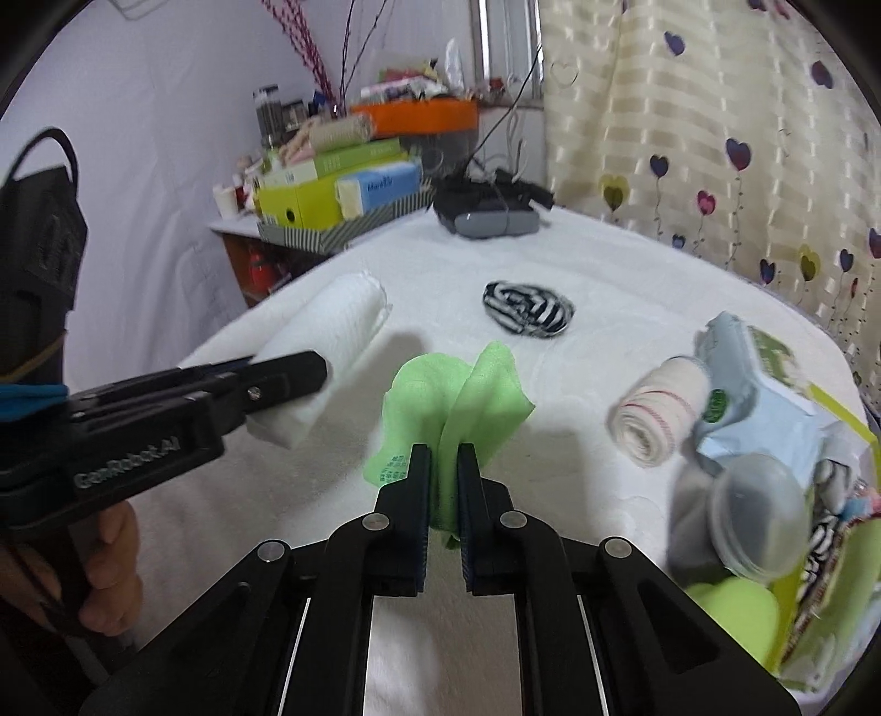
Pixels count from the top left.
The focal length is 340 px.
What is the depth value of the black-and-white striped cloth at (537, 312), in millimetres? The depth is 264 mm.
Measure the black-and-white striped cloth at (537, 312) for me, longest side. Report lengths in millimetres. 74 mm, roughly.
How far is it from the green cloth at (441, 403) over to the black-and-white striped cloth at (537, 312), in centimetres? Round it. That's roughly 16 cm.
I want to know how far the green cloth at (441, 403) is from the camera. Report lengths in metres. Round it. The green cloth at (441, 403) sits about 0.14 m away.
